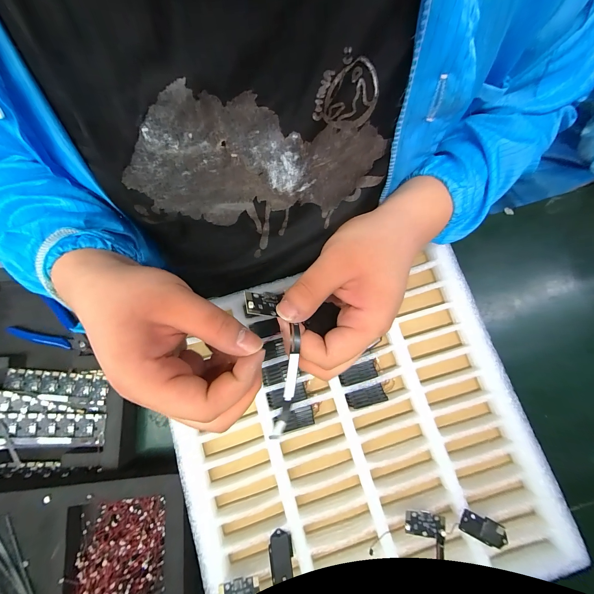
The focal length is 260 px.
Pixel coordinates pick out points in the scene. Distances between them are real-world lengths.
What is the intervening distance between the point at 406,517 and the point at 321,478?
8.5 cm

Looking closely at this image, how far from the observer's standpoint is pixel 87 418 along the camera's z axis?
33.2 cm

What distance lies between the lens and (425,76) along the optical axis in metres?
0.147

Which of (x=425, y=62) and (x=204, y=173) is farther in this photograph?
(x=204, y=173)

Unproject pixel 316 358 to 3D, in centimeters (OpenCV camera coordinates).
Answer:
(1.2, 3.9, 16.9)

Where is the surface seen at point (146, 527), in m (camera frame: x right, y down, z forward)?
(-0.163, 0.250, 0.287)

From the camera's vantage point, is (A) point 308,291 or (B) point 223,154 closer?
(A) point 308,291

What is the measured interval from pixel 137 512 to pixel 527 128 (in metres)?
0.530

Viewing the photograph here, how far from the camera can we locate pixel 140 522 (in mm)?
287

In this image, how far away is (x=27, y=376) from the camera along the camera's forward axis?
1.130 ft

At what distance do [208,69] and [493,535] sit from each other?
0.427 m

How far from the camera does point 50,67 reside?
0.469ft

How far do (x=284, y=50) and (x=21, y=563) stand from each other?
0.526m

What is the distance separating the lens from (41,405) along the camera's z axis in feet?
1.094

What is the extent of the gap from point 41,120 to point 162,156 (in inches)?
2.99

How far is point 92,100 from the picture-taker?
6.15 inches

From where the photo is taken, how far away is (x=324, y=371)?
0.188 metres

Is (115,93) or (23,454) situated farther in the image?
(23,454)

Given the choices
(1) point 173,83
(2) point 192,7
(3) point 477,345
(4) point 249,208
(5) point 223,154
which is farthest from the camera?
(3) point 477,345

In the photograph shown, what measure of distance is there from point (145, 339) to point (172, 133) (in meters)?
0.136

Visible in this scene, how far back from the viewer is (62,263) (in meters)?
0.181

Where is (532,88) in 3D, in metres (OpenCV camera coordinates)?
(0.200, -0.177, 0.225)

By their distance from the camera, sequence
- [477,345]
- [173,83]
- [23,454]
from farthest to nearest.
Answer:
[23,454], [477,345], [173,83]
